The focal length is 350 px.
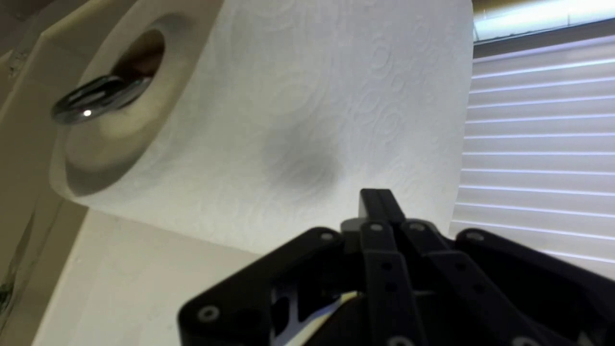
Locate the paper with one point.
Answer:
(298, 105)

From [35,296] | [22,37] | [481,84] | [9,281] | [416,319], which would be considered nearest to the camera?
[416,319]

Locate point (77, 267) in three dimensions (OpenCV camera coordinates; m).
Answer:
(-0.142, 0.057, 0.216)

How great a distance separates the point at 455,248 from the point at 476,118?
0.367 m

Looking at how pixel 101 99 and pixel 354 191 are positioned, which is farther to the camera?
pixel 354 191

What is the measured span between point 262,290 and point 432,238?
0.202 ft

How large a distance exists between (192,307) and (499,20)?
21.29 inches

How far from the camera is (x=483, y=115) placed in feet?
1.421

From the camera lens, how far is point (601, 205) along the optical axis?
1.109ft

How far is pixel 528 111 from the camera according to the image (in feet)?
1.325

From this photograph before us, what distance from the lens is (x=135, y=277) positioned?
24.3cm

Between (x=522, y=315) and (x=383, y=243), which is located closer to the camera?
(x=522, y=315)

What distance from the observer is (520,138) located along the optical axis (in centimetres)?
40.0

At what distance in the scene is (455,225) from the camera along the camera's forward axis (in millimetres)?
410

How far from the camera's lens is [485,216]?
39.4 cm

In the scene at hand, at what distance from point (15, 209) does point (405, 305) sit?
1.178ft

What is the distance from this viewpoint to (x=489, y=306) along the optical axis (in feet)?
0.265

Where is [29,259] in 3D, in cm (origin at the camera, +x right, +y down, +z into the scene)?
(-19.5, 5.9, 24.5)
